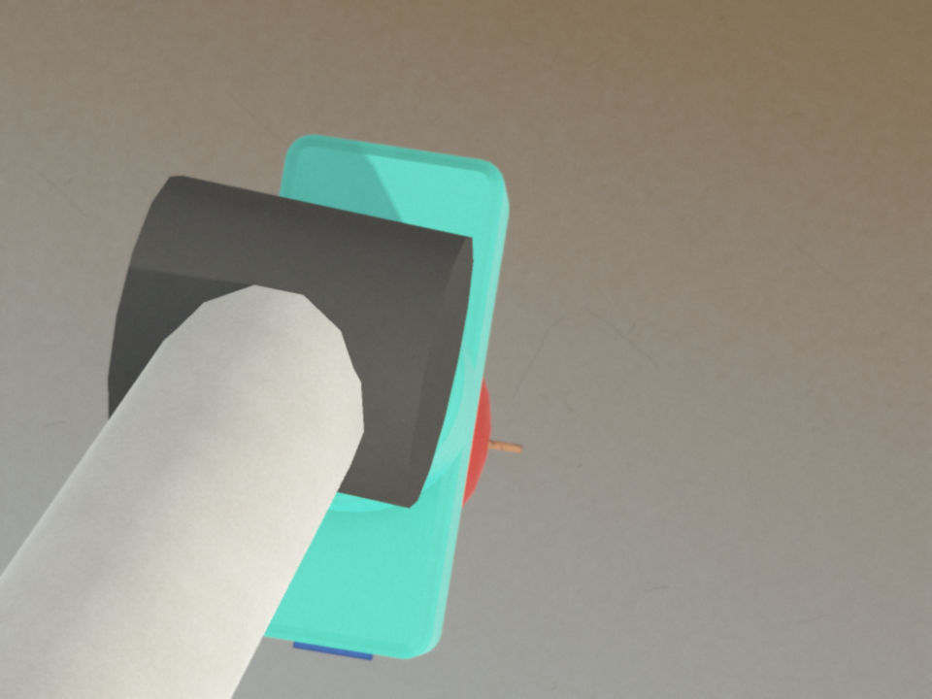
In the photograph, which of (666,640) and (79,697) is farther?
(666,640)

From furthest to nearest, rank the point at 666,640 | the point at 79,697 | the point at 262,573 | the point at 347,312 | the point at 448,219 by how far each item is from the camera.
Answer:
the point at 666,640 → the point at 448,219 → the point at 347,312 → the point at 262,573 → the point at 79,697

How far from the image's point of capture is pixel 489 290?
0.64m

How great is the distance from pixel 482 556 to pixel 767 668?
132mm

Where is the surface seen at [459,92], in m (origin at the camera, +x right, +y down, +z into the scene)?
(-0.003, -0.126, 1.261)

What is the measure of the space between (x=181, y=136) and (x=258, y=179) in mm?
46

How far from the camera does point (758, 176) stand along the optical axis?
1239 mm

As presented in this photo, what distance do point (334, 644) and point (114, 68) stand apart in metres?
0.68

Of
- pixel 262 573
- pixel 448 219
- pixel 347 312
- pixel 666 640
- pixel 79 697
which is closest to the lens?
pixel 79 697

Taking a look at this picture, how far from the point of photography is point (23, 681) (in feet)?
1.20

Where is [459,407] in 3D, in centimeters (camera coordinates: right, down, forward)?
(-0.1, 1.3, 56.9)

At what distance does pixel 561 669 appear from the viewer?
108.5 cm

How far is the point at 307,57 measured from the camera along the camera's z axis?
4.168 ft

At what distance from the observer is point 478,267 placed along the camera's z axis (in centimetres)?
63.2

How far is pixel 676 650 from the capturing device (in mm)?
1092

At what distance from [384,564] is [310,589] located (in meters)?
0.02

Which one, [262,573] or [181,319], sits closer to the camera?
[262,573]

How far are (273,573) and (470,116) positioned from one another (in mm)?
845

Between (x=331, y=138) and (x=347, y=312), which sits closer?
(x=347, y=312)

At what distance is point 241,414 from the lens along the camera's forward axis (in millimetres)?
436

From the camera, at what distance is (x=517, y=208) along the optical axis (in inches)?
48.12

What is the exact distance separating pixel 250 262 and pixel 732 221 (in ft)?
2.51

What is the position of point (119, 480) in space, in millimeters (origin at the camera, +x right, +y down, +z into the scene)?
(-56, 21, 414)
